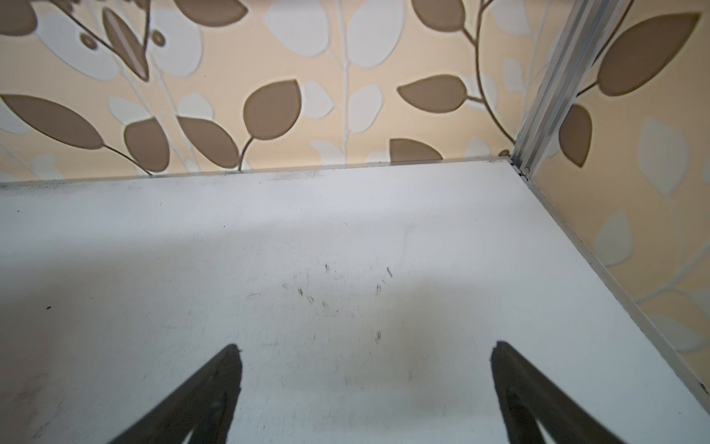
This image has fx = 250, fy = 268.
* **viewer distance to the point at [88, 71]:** 35.0 cm
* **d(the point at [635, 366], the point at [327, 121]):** 43.4 cm
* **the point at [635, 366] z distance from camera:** 21.1 cm
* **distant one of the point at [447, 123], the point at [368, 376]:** The point at [447, 123]
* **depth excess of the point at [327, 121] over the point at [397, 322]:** 15.8 cm
